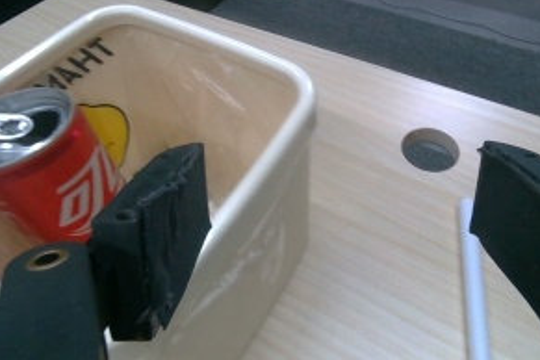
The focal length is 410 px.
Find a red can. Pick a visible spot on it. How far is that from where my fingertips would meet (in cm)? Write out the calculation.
Where the fingertips would meet: at (335, 160), depth ≈ 11.2 cm
Red can: at (32, 166), depth ≈ 17.0 cm
Forward = object depth - fingertip depth = 17.0 - 11.2 = 5.8 cm
Right of the fingertips ≈ -12.4 cm
Down from the fingertips ≈ 0.6 cm
Straight-line distance = √(forward² + right² + down²) = √(5.8² + (-12.4)² + 0.6²) = 13.7 cm
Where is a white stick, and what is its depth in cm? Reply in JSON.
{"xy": [472, 284], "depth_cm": 27.1}
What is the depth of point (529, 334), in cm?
25.5
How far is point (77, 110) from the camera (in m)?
0.187
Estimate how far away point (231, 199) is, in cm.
15.8
